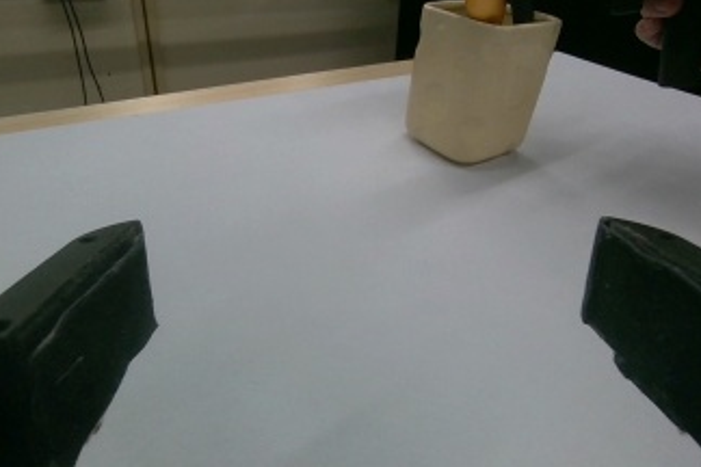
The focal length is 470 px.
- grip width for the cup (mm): 97
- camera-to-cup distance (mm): 330
